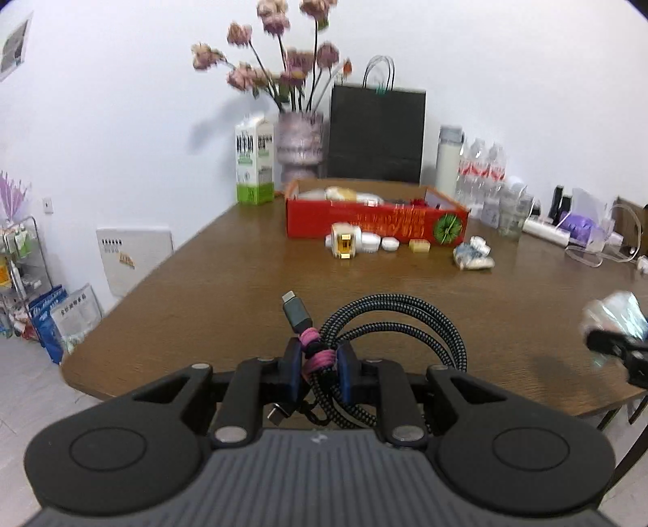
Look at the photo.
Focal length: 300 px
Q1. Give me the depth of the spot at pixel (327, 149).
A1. I'd estimate 81.3 centimeters.

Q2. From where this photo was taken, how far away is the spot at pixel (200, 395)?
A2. The spot at pixel (200, 395) sits about 8.0 centimeters away.

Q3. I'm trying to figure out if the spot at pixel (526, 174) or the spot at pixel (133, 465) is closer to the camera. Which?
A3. The spot at pixel (133, 465) is closer to the camera.

